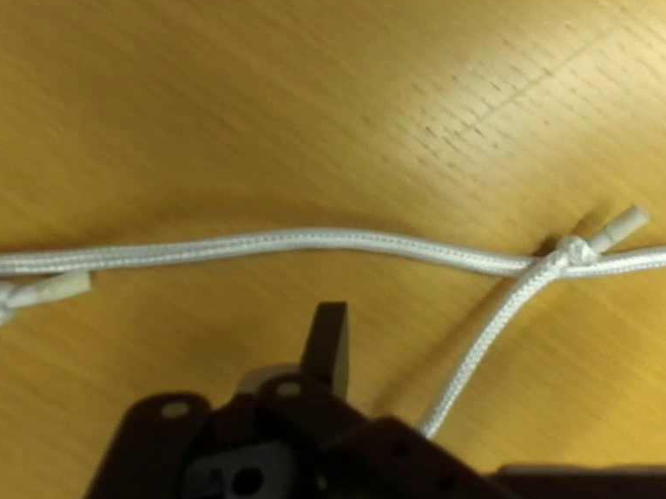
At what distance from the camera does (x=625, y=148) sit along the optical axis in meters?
0.20

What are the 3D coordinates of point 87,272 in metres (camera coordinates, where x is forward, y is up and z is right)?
(0.189, -0.007, -0.069)

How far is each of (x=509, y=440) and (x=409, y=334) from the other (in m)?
0.05

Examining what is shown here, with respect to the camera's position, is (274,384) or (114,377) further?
(114,377)

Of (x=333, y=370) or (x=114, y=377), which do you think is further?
(x=114, y=377)

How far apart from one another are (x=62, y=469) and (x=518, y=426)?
0.14 meters

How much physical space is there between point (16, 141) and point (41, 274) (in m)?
0.04

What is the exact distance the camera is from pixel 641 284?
200 millimetres

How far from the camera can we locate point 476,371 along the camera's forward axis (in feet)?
0.66

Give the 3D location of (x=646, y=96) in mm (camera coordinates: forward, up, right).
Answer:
(193, 49, 100)

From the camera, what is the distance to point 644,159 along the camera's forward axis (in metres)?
0.20

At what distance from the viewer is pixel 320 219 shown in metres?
0.19

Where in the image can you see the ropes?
(329,240)

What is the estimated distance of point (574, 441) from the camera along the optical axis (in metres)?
0.20

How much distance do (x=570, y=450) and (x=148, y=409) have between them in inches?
5.91

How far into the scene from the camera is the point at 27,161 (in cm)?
18.8

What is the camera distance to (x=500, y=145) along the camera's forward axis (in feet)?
0.63

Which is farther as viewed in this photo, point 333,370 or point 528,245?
point 528,245
